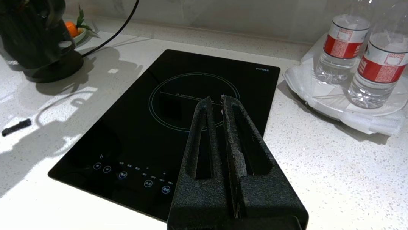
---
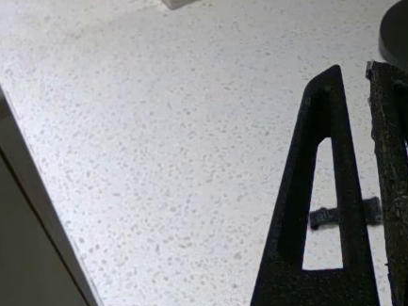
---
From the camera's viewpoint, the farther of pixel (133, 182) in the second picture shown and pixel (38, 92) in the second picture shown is pixel (38, 92) in the second picture shown.
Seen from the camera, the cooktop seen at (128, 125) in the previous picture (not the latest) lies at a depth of 47 centimeters.
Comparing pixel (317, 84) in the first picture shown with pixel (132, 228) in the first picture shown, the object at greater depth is pixel (317, 84) in the first picture shown.
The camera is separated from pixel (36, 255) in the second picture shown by 82 centimeters.
